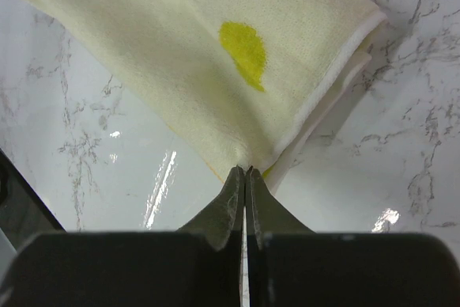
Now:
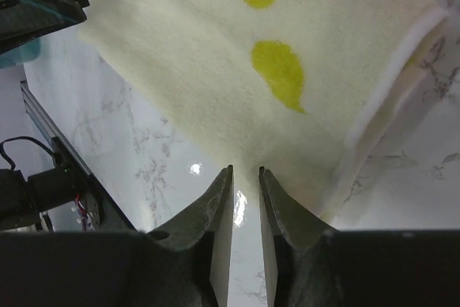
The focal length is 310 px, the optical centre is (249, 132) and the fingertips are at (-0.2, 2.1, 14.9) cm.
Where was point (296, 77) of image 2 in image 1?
[259, 57]
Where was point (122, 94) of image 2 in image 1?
[58, 60]
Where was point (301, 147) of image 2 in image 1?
[254, 122]
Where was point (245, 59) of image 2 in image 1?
[213, 36]
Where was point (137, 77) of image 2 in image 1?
[90, 38]
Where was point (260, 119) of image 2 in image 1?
[219, 95]
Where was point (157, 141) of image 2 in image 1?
[94, 113]
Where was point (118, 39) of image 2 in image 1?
out of view
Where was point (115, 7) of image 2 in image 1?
out of view
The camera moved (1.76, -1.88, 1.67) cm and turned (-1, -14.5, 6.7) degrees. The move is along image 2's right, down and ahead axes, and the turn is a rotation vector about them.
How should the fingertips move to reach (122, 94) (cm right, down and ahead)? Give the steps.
In image 1: (58, 60)
Lens distortion: small, but the point shifts too little to triangulate reliably
Estimated depth ≈ 31.6 cm
Right of the camera = (x − centre x) × depth / focal length = (122 − 249) × 31.6 / 310 = -12.9 cm
Down from the camera = (y − centre y) × depth / focal length = (94 − 132) × 31.6 / 310 = -3.9 cm
Offset = (right, down, depth) − fingertips = (-12.9, -3.9, 31.6) − (-0.2, 2.1, 14.9) = (-12.7, -6.0, 16.7) cm
If I closed now, would that point be between the fingertips? no
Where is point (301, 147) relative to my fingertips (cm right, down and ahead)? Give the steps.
In image 1: (254, 122)
Lens distortion: small
Corrected for the turn = (254, 122) rotated by (1, 14.5, -6.7) degrees = (333, 111)
Shift in y = 111 − 147 = -36 px
Pixels from centre = 111 − 132 = -21 px
Depth = (focal length × move down − pixels from centre × move ahead) / shift = (310 × (-1.88) − (-21) × 1.67) / (-36) = (-582.8 − (-35.07)) / (-36) = -547.73 / (-36) = 15.2 cm
Right of the camera = (x − centre x) × depth / focal length = (301 − 249) × 15.2 / 310 = 2.5 cm
Down from the camera = (y − centre y) × depth / focal length = (147 − 132) × 15.2 / 310 = 0.7 cm
Offset = (right, down, depth) − fingertips = (2.5, 0.7, 15.2) − (-0.2, 2.1, 14.9) = (2.7, -1.4, 0.3) cm
If I closed now, would that point be between the fingertips? maybe
